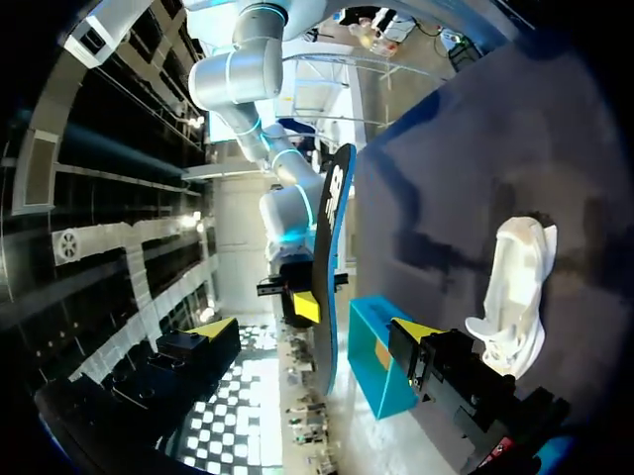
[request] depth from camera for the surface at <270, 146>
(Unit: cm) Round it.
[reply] Estimated at 58 centimetres.
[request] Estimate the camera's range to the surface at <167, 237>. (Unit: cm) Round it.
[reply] About 568 centimetres from the camera.
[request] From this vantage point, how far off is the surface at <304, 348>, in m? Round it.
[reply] I'd estimate 7.54 metres.
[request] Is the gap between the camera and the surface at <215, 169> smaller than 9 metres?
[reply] Yes.
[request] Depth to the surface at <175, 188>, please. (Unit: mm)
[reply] The camera is 5924 millimetres from the surface at <175, 188>.
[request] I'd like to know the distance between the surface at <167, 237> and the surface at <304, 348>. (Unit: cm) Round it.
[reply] Estimated: 649 centimetres.
